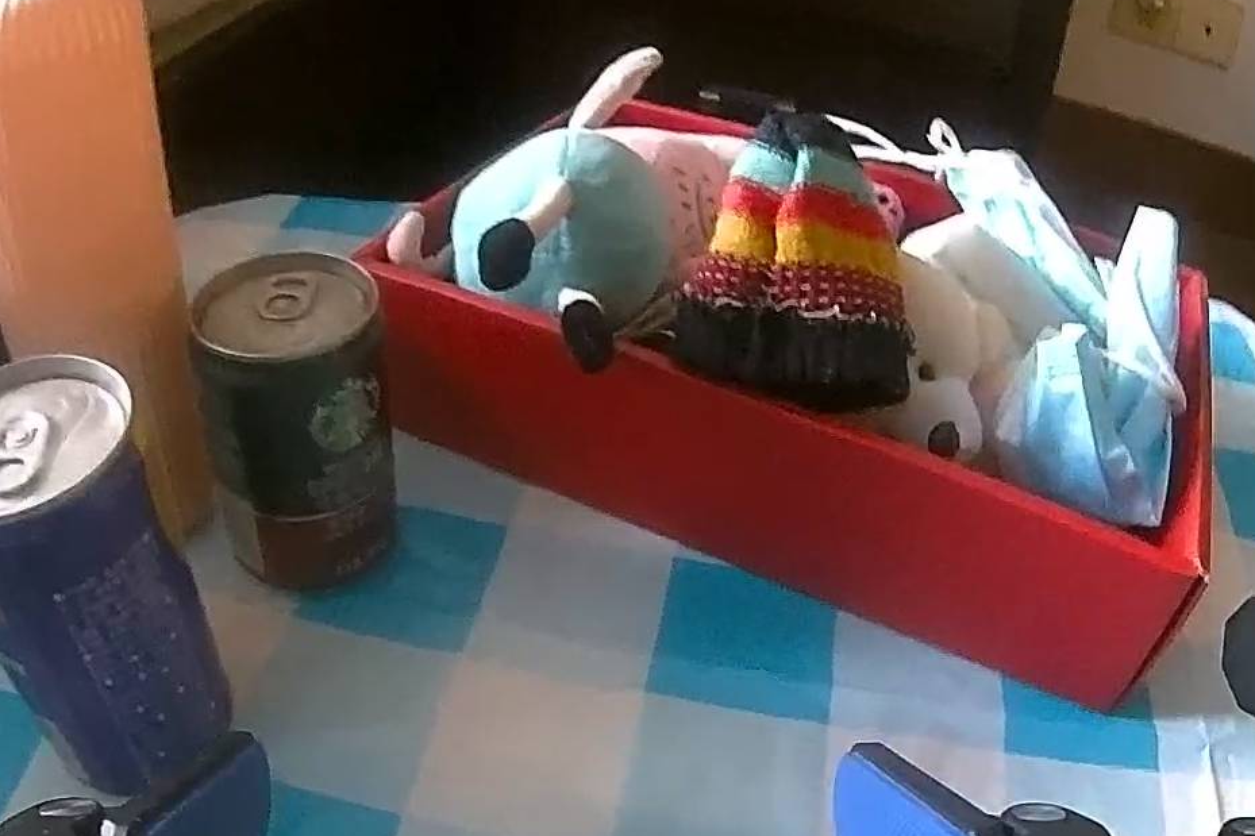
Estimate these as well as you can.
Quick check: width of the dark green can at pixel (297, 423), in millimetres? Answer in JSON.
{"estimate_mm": 50}
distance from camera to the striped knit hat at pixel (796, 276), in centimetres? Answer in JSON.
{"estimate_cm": 26.4}
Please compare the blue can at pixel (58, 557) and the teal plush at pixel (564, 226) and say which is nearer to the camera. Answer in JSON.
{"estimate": "blue can"}
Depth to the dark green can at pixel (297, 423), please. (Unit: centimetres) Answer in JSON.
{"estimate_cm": 26.3}
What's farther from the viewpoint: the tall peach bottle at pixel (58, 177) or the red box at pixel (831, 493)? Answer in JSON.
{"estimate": "red box"}
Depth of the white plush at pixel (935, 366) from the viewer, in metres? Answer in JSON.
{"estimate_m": 0.290}
